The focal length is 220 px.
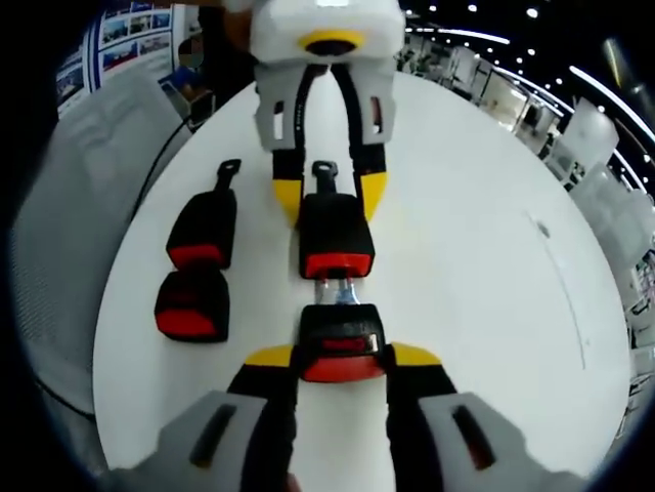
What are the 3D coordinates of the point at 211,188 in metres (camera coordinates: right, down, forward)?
(-0.137, -0.070, 0.207)

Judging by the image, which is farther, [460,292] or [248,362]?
[460,292]

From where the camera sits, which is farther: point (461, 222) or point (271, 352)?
point (461, 222)

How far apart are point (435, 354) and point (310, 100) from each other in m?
0.50

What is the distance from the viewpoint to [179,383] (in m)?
0.10

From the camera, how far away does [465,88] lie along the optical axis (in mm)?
3264

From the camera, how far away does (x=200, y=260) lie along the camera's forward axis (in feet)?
0.45

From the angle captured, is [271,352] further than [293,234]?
No

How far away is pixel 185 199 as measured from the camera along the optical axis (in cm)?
19.5

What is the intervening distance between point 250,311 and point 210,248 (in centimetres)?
5.2

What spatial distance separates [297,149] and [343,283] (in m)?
0.10

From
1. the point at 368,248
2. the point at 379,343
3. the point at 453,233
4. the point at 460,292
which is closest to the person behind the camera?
the point at 379,343

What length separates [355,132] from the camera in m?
0.14

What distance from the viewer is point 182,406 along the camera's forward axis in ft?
0.30

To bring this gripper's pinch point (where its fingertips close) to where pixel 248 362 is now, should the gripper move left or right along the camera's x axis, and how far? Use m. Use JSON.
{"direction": "left", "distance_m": 0.042}

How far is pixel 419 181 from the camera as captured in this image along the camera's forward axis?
24.8 cm

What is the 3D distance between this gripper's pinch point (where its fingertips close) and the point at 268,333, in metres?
0.05

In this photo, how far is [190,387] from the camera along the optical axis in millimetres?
100

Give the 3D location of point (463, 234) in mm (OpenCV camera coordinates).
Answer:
(139, -18, 205)

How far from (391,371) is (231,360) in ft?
0.33

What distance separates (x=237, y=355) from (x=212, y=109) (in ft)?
6.24

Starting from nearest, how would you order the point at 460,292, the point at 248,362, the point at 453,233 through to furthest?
the point at 248,362 < the point at 460,292 < the point at 453,233

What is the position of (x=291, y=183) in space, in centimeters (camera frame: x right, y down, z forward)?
(-3.1, -4.8, 14.9)

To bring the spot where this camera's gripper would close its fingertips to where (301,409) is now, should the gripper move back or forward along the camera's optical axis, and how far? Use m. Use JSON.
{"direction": "back", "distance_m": 0.019}

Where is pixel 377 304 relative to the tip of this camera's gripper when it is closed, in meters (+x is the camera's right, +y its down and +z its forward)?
(0.027, -0.023, 0.027)

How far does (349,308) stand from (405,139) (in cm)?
31.6

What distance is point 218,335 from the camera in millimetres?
113
